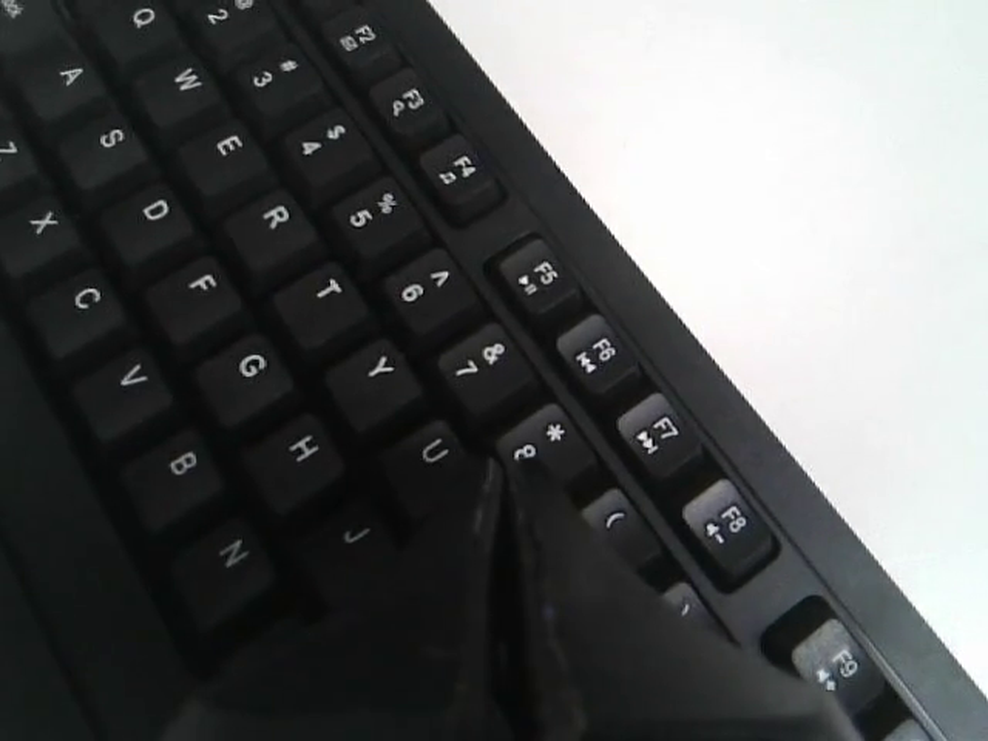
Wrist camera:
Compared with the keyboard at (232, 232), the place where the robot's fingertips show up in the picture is lower.
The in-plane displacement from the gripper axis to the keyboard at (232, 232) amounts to 53 mm to the left and 40 mm up.
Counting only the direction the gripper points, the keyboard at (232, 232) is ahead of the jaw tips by 49 mm.
